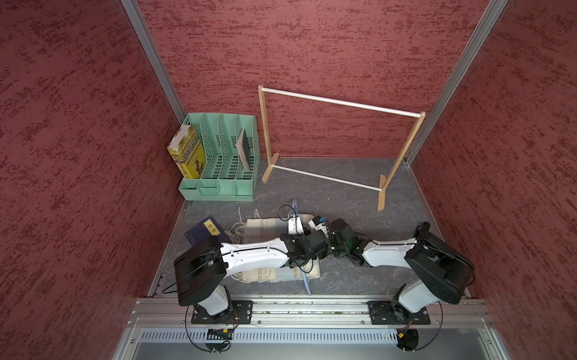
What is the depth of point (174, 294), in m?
0.793
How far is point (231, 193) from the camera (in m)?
1.036
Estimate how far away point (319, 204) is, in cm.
104.2
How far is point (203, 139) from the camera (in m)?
1.047
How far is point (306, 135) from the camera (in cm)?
115.2
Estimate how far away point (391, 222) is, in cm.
99.1
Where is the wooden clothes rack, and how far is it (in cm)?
(272, 157), 122.5 cm
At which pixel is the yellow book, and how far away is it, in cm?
(186, 148), 95.7 cm
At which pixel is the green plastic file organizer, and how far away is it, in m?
(223, 181), 1.021 m
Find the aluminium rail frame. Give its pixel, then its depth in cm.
(287, 328), 74.5 cm
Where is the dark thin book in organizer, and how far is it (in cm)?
(242, 146), 102.8 cm
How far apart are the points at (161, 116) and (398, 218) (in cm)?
113.3
